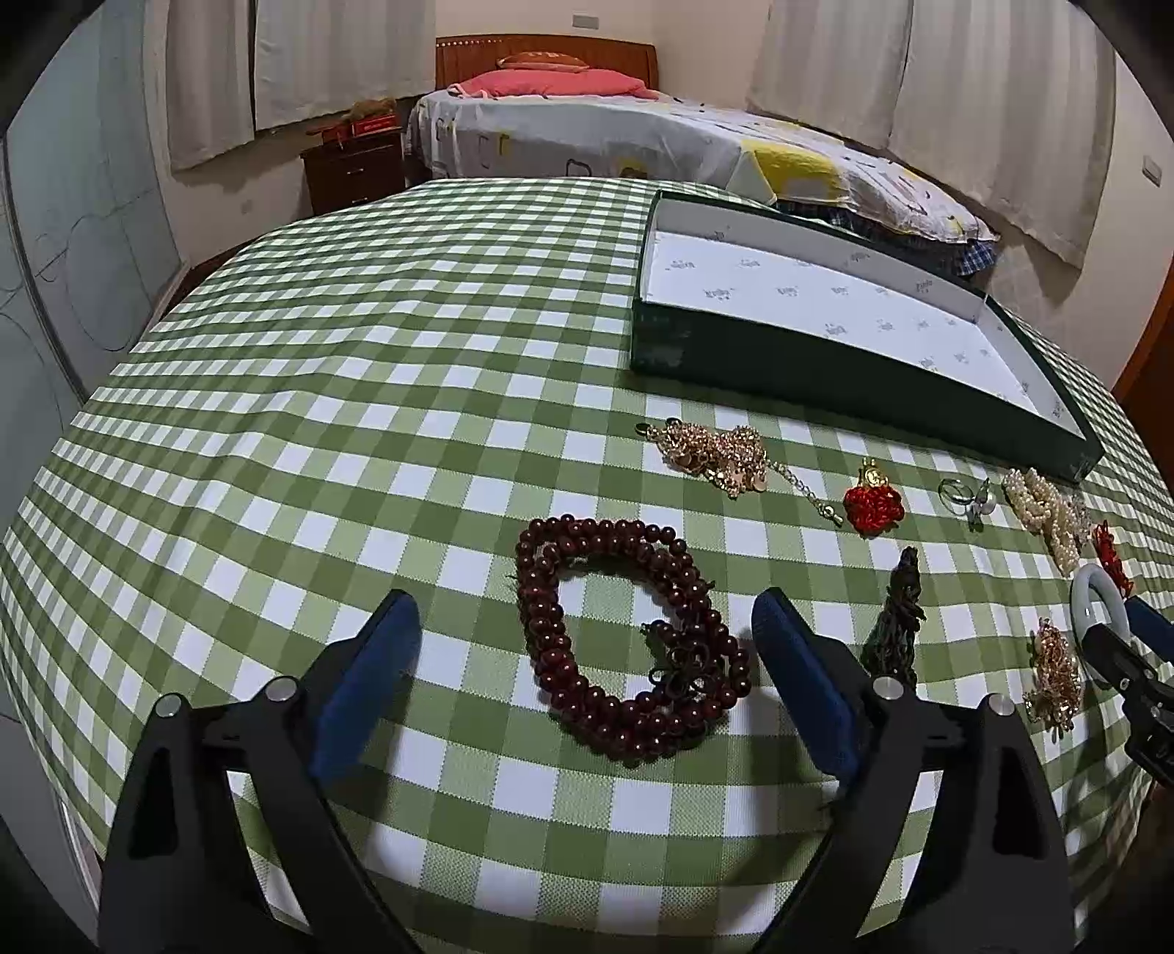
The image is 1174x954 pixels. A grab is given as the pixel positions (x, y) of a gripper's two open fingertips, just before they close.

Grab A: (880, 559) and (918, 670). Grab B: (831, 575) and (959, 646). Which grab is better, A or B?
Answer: B

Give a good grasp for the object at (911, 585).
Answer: [[851, 590], [943, 633]]

